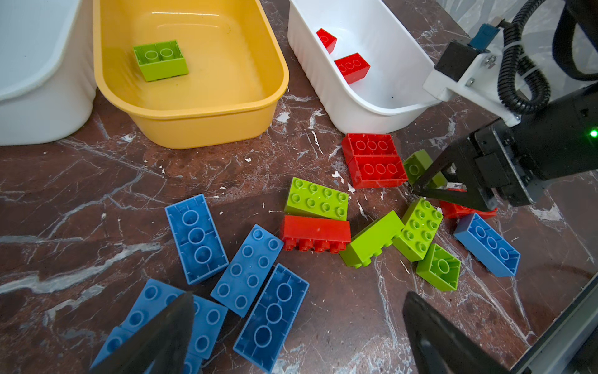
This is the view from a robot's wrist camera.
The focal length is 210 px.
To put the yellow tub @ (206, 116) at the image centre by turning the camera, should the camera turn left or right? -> left
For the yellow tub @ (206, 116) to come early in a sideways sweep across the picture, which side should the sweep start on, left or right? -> left
